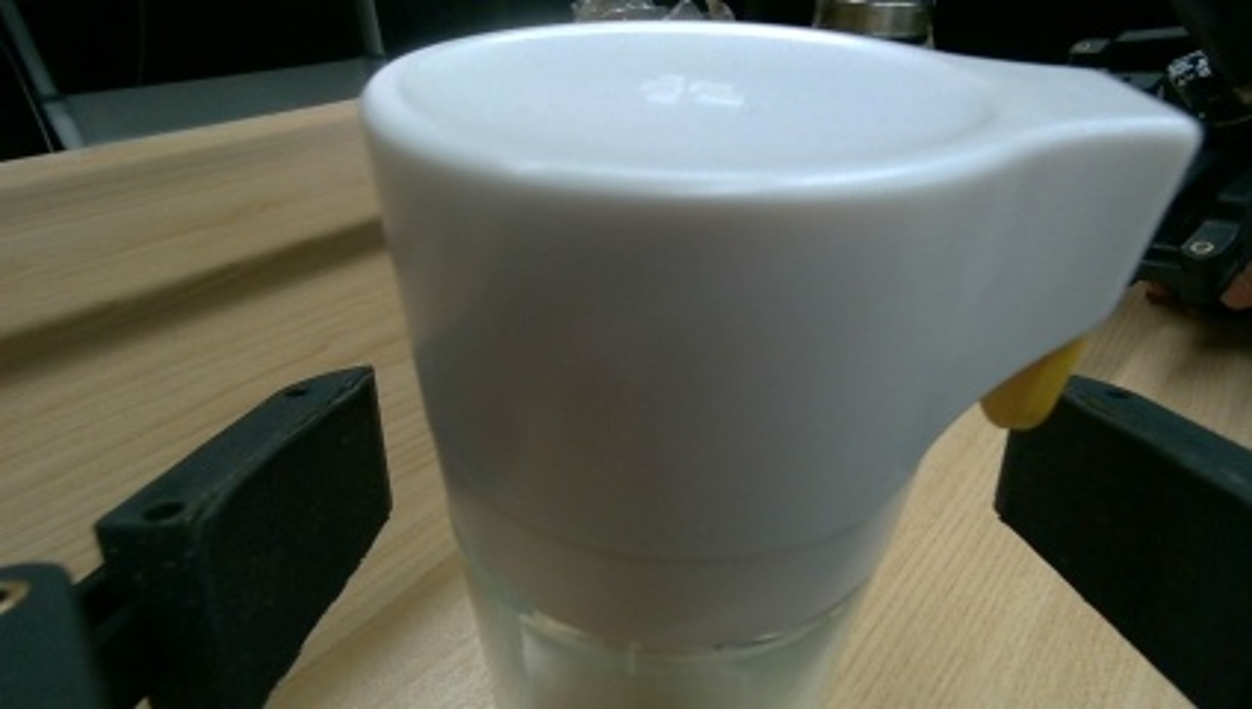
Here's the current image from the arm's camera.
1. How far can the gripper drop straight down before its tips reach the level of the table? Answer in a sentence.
I'd estimate 2.8 in.
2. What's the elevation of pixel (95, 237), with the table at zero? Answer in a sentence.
It's 0.0 in up.
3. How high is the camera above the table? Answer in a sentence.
It's 5.6 in up.
